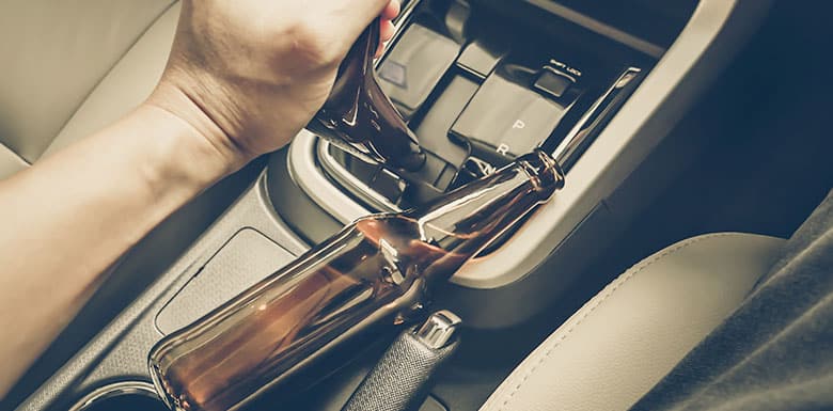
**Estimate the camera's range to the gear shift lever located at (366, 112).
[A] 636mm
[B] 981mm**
[A]

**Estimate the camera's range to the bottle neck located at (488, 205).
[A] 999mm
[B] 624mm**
[B]

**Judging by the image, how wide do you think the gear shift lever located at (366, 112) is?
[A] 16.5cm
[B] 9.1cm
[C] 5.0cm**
[C]

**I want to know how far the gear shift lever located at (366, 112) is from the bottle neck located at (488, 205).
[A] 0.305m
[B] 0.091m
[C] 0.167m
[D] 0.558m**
[B]

